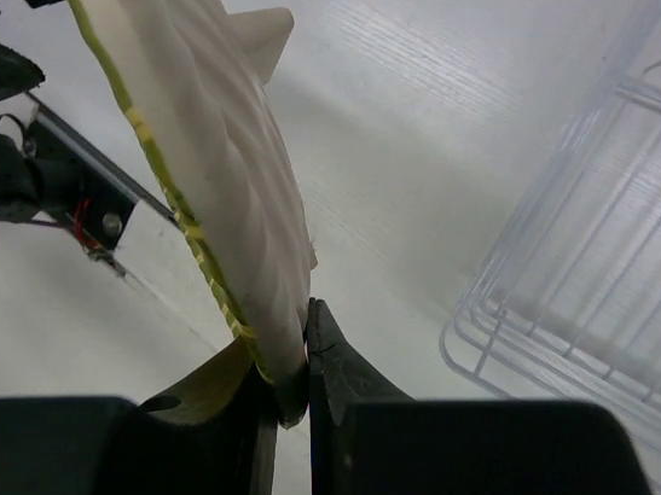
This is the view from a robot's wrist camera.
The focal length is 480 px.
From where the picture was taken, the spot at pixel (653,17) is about 13.4 inches away.
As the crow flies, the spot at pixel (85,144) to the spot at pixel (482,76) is 18.2 inches.
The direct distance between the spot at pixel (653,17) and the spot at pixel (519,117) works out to 4.2 inches.
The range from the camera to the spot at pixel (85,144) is 22.5 inches.
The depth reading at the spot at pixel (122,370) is 23.8 inches.
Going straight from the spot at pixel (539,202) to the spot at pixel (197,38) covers 14.2 inches.
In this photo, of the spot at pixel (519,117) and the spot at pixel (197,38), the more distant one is the spot at pixel (519,117).
